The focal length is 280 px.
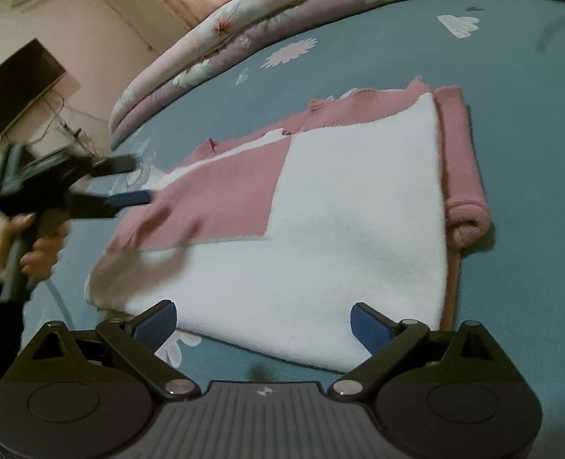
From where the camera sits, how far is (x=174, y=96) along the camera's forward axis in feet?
3.15

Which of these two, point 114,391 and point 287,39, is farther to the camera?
point 287,39

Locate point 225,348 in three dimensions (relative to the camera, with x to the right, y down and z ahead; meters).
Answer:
(-0.042, 0.089, 0.197)

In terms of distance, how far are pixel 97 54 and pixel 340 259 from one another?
2422mm

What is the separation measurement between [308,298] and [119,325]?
117 mm

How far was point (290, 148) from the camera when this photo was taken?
0.883 feet

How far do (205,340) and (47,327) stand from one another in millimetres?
159

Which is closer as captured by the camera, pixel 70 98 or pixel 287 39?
pixel 287 39

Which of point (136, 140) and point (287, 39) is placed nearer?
point (287, 39)

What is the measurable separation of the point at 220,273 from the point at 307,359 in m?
0.11

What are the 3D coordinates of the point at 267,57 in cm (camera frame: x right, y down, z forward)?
(-3.2, -45.3, 64.5)

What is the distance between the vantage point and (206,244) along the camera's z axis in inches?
10.31

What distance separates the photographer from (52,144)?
1.31m

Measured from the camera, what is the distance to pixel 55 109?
130.3cm

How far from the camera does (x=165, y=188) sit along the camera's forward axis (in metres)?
0.40

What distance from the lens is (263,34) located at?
0.71 meters

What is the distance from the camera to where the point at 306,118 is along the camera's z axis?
0.32 meters
